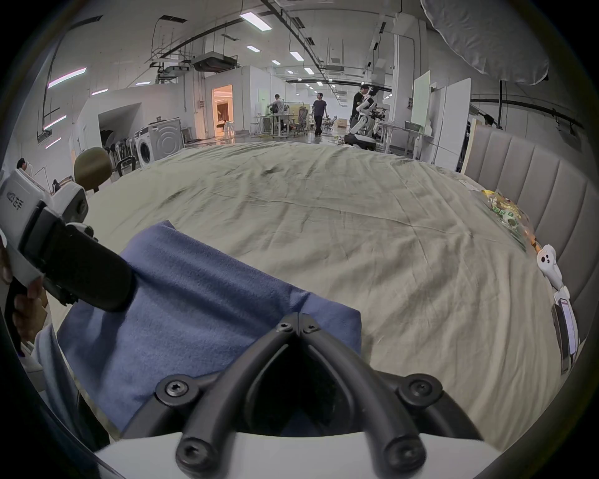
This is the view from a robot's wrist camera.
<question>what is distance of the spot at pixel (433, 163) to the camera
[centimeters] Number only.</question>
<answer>252.9</answer>
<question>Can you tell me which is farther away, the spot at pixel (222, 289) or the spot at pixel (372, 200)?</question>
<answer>spot at pixel (372, 200)</answer>
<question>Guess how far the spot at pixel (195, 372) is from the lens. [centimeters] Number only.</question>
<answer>9.0</answer>
